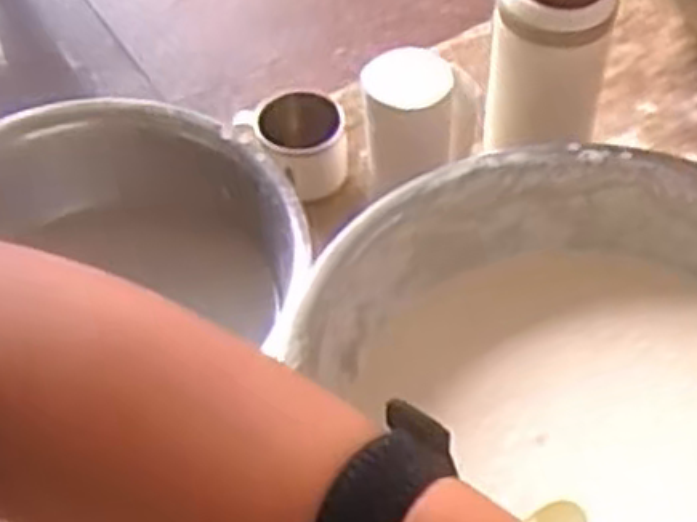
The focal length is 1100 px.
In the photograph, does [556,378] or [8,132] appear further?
[8,132]

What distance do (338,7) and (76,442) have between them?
1.715 meters

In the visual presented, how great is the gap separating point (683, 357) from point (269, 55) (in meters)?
1.276

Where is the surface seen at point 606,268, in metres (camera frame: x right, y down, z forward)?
(0.174, 0.005, 0.731)

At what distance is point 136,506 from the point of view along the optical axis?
1.016 ft

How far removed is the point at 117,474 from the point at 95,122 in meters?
0.483

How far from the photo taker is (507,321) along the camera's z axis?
2.335 feet

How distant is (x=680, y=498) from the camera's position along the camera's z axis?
612 mm

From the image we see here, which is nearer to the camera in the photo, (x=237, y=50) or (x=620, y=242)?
(x=620, y=242)

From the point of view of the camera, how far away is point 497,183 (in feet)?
2.347

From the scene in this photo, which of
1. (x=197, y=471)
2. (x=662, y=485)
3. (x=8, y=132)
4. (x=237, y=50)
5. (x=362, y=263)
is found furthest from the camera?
(x=237, y=50)

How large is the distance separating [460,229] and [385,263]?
58 mm

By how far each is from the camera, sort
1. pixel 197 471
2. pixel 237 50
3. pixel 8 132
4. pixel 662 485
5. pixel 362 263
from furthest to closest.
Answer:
pixel 237 50, pixel 8 132, pixel 362 263, pixel 662 485, pixel 197 471

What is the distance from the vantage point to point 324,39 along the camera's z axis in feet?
5.964

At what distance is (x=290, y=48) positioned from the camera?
6.017 feet

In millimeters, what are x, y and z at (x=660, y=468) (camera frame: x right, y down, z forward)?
(184, 122, 630)

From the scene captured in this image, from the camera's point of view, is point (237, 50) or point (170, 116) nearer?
point (170, 116)

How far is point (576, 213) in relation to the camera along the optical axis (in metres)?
0.728

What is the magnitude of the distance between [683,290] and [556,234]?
93mm

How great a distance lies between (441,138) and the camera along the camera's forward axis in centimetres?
77.2

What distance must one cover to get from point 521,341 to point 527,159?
4.71 inches

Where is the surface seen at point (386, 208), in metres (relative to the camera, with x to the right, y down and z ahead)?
(0.024, -0.033, 0.694)

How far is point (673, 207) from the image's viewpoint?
0.712 m
